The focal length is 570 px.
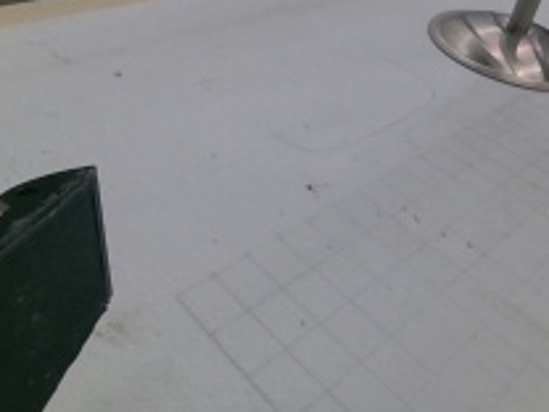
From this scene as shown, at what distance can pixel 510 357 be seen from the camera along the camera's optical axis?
0.245 metres

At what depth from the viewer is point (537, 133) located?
0.386 metres

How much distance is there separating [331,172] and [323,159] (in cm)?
1.2

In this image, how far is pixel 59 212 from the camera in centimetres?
7.7

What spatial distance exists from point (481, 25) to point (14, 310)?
51.5 cm

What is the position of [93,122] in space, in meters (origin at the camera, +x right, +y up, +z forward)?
(-0.103, 0.048, 0.335)

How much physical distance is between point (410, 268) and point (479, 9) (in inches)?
15.26

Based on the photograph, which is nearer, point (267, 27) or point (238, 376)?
point (238, 376)

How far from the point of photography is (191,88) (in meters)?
0.375

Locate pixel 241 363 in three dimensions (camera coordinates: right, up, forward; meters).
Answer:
(-0.012, -0.061, 0.230)

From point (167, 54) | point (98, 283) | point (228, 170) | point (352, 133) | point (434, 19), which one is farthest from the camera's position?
point (434, 19)

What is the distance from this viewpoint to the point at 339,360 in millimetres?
235

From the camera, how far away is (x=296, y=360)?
0.234 metres

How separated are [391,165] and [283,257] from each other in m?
0.104

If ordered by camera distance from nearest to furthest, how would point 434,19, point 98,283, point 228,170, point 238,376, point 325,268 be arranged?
point 98,283, point 238,376, point 325,268, point 228,170, point 434,19

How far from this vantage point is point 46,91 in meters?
0.352

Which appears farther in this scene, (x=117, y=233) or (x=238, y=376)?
(x=117, y=233)

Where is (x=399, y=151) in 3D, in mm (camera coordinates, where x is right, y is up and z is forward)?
(78, 34, 349)

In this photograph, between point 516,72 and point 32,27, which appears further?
point 516,72

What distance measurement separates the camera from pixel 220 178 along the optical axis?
12.25 inches

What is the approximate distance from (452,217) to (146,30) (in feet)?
0.871

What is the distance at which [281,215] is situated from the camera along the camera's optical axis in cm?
29.5

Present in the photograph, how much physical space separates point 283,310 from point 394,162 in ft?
0.437
